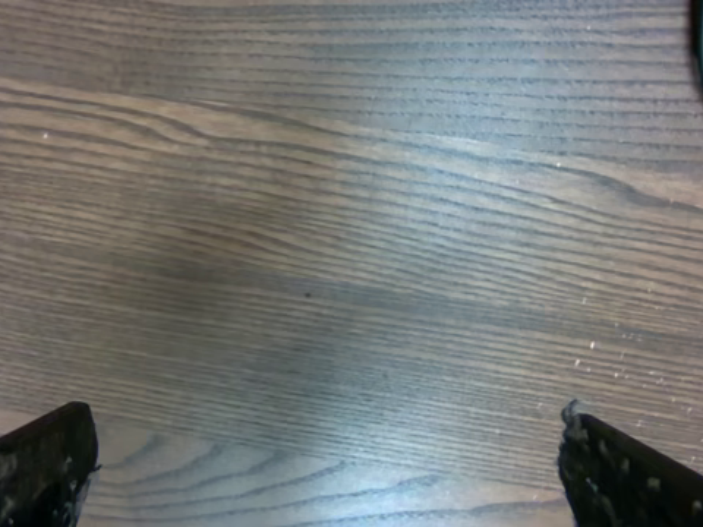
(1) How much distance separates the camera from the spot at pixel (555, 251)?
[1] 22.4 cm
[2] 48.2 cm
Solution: 1
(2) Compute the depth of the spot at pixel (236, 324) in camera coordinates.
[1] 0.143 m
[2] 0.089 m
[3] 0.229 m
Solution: 3
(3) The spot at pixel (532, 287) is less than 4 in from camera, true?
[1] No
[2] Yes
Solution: 1
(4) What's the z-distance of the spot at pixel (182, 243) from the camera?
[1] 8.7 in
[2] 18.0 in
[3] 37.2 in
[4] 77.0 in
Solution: 1
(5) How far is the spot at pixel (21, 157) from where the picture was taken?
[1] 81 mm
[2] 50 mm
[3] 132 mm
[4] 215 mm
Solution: 4
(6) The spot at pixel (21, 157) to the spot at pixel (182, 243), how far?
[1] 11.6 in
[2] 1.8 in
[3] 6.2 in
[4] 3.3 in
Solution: 4
